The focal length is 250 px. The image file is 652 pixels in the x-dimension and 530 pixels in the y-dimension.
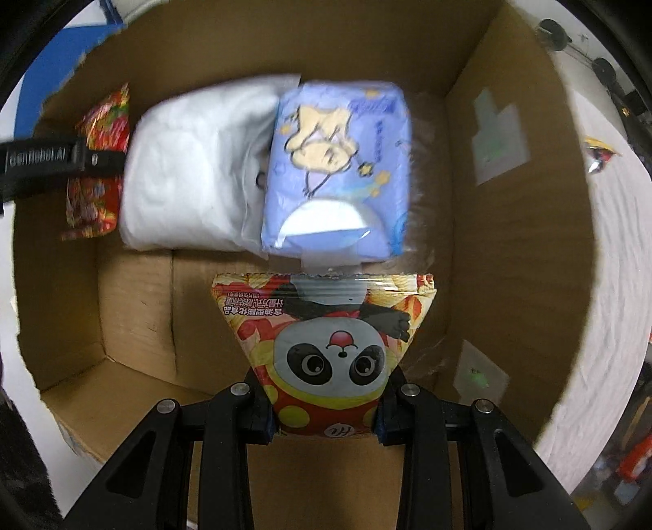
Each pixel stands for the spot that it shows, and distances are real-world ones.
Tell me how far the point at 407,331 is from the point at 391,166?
0.242ft

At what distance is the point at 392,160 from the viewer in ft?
0.342

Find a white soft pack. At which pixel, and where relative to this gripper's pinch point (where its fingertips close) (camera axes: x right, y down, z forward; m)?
(192, 171), offset (-0.064, -0.086, -0.029)

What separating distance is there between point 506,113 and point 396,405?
4.80 inches

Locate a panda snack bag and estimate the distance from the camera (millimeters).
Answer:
(326, 347), 70 millimeters

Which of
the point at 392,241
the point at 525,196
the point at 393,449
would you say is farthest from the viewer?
the point at 393,449

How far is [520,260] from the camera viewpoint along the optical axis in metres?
0.074

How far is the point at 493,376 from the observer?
3.25 inches

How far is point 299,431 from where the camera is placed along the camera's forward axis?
68mm

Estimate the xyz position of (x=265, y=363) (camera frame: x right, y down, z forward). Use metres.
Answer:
(-0.018, 0.027, 0.072)

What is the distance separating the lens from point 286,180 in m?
0.112

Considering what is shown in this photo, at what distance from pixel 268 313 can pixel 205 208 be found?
2.50 inches

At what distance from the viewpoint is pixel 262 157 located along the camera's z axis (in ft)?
0.399

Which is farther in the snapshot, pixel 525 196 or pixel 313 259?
pixel 313 259

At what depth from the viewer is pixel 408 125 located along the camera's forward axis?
3.99 inches

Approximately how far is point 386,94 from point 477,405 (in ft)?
0.463

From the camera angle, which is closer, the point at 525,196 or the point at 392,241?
the point at 525,196

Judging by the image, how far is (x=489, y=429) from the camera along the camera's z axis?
0.168 ft

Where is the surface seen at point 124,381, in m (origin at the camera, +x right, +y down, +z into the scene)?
(-0.181, 0.096, 0.159)

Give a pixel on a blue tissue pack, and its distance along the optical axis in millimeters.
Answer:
[338,171], 109 millimeters
